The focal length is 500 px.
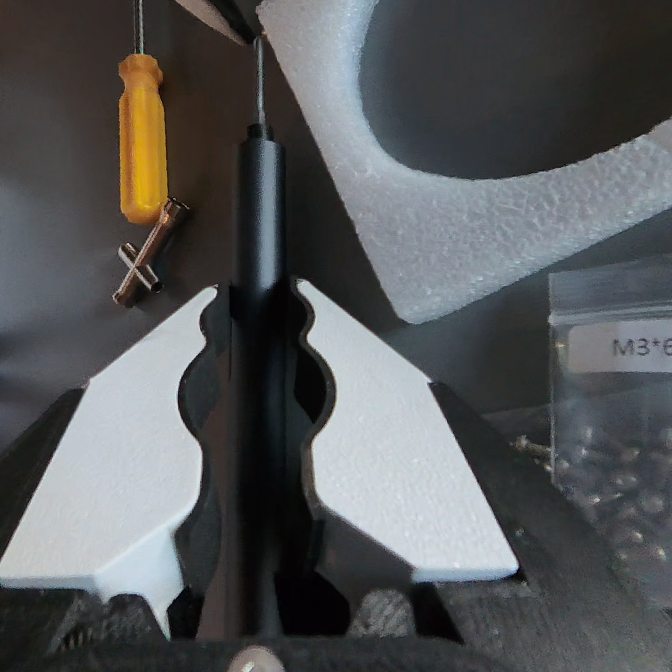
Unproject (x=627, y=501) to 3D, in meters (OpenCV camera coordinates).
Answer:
(0.053, 0.031, 0.105)

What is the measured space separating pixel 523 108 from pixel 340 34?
0.055 meters

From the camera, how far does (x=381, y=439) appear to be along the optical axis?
0.085 metres

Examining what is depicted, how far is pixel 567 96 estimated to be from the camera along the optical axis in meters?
0.126

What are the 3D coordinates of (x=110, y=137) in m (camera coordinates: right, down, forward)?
(-0.103, -0.090, 0.214)

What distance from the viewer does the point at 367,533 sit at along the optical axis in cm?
6.9

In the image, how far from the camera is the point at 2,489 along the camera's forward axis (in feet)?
0.225

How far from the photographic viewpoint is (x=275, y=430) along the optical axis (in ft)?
0.456

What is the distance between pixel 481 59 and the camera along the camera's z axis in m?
0.137

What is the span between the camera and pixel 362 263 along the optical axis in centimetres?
14.6

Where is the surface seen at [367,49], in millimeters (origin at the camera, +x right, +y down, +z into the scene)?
(8, -86, 154)

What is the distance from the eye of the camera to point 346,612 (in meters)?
0.136

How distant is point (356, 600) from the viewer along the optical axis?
2.97 inches
